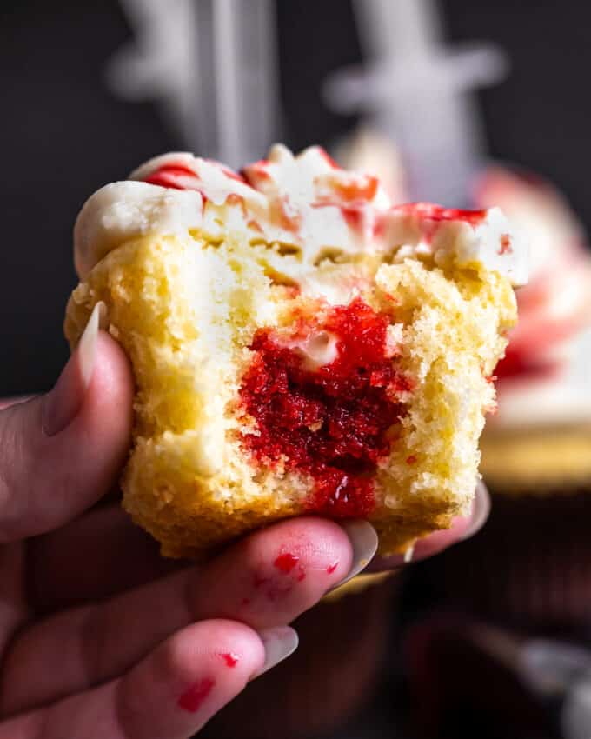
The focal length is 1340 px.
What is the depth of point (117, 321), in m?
0.186
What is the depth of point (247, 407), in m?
0.189
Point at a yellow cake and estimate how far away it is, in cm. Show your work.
Position in the image: (295, 343)
Edge pixels: (76, 263), (493, 406)
Apparent size = sqrt((493 - 76)**2 + (406 - 263)**2) = 441 px
Real size ~ 6.3 cm
Depth = focal length * real size / apparent size = 1340 * 6.3 / 441 = 19.1 cm
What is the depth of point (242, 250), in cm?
19.2
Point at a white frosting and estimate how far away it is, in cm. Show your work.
Position in the image: (289, 214)
Edge pixels: (91, 196), (519, 235)
Apparent size = sqrt((519 - 91)**2 + (235 - 196)**2) = 430 px
Real size ~ 6.3 cm
Depth = focal length * real size / apparent size = 1340 * 6.3 / 430 = 19.6 cm
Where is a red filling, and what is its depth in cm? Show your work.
Position in the image: (327, 408)
Edge pixels: (323, 512), (330, 309)
Apparent size = sqrt((330 - 323)**2 + (512 - 309)**2) = 203 px
Real size ~ 2.9 cm
Depth = focal length * real size / apparent size = 1340 * 2.9 / 203 = 19.1 cm
